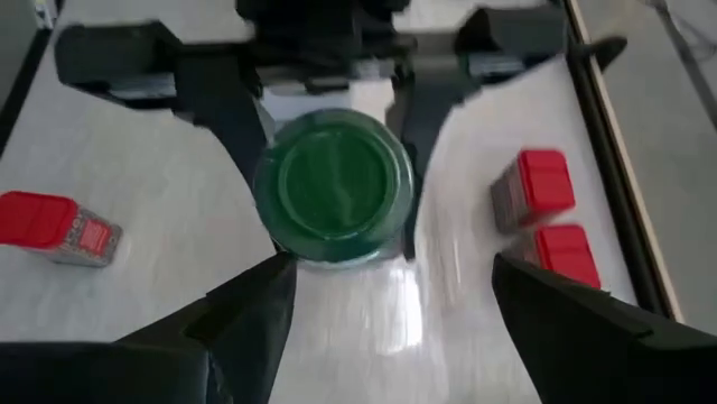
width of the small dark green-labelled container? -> approx. 1.8 inches
